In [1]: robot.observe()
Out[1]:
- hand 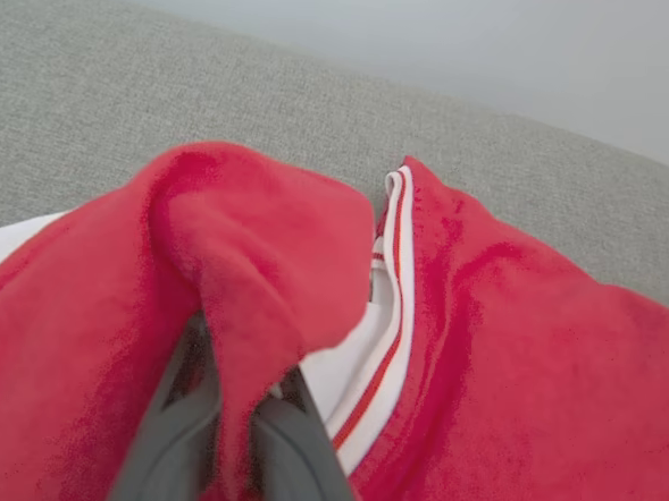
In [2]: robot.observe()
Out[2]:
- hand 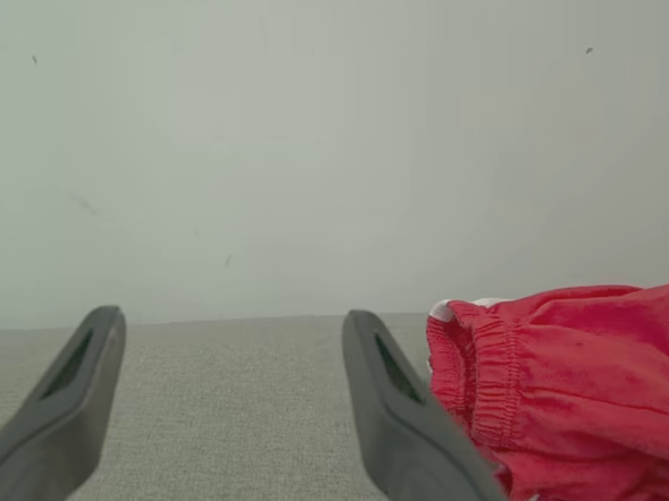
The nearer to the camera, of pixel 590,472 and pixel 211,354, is pixel 590,472.
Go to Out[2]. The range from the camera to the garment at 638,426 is 232 millimetres.
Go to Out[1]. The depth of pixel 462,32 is 434 millimetres.
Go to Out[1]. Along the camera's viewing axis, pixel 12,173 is 197 millimetres out.
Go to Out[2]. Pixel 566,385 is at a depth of 245 millimetres.
